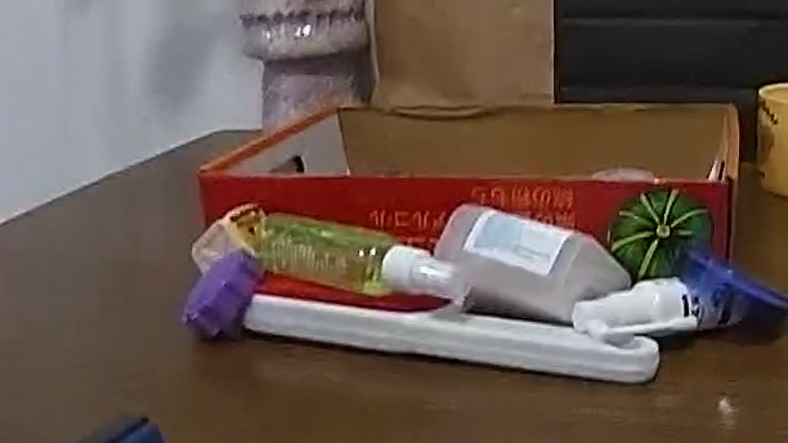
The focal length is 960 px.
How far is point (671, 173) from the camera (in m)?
0.740
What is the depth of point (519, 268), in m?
0.464
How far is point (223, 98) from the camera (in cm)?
113.2
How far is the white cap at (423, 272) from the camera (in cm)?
46.4
